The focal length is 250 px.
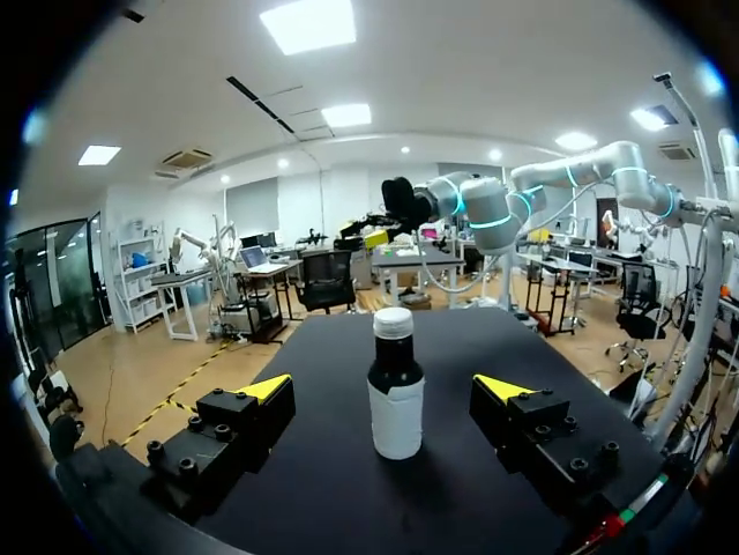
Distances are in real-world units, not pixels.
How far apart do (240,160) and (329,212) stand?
7.041 ft

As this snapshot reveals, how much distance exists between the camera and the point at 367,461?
26.5 centimetres

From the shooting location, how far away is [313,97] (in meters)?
2.016

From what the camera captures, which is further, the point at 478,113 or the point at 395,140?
the point at 395,140

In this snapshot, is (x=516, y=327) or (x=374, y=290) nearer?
(x=516, y=327)

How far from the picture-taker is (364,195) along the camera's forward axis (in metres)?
4.527

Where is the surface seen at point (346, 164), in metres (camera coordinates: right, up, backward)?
(-0.621, 2.419, -4.446)

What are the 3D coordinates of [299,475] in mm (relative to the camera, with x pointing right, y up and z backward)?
(-102, -246, -235)

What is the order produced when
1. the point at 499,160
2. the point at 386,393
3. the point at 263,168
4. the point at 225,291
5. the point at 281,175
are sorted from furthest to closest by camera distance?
1. the point at 281,175
2. the point at 263,168
3. the point at 499,160
4. the point at 225,291
5. the point at 386,393

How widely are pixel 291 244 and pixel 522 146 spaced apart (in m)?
4.906

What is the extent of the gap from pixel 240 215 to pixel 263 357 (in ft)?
15.155

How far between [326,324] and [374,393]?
528mm

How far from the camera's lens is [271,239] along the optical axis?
5210mm

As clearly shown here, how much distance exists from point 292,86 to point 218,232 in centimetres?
205.9

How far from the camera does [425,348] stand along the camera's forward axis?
57.0 centimetres

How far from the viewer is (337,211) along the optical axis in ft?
15.405

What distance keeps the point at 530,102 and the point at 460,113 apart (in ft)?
3.111

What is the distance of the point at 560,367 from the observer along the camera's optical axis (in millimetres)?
402

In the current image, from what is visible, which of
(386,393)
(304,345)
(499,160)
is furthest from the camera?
(499,160)

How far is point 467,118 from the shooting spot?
2.517 meters

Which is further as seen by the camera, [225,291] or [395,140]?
[395,140]

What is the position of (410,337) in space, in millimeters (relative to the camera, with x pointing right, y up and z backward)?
(33, -52, -243)

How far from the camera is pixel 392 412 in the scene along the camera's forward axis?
244 mm
